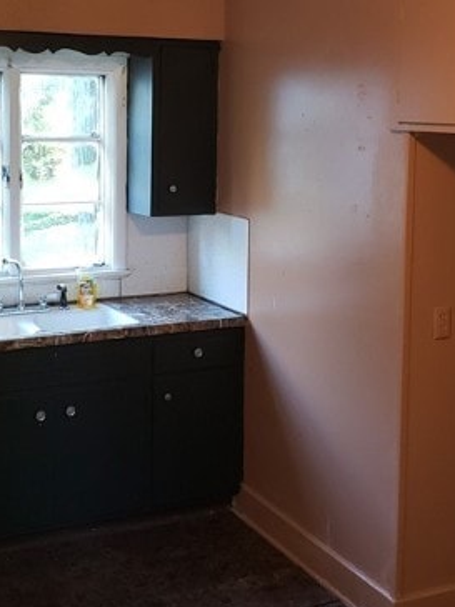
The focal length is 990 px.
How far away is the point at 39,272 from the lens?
14.8 ft

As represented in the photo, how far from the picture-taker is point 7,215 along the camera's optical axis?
14.4 ft

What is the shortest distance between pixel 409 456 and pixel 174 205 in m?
1.58

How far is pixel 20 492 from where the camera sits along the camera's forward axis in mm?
4038

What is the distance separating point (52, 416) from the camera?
404 centimetres

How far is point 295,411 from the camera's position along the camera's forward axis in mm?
4057

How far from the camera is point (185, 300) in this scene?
464 cm

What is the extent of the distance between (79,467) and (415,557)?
1.42 metres

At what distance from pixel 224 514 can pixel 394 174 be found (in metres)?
1.93

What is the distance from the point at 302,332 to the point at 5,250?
4.69ft

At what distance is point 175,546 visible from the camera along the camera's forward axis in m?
4.23

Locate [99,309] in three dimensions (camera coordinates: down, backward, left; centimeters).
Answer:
(2, -448, 58)

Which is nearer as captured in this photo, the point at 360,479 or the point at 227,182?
the point at 360,479

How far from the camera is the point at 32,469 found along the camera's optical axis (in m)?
4.04

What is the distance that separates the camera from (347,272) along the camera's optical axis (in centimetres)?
363

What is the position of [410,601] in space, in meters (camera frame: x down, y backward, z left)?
(1.03, -3.56, -0.64)

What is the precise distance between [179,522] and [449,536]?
131cm

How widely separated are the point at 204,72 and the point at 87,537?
6.81ft

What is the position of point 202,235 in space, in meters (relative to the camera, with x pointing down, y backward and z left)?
(-0.32, -4.66, 0.12)
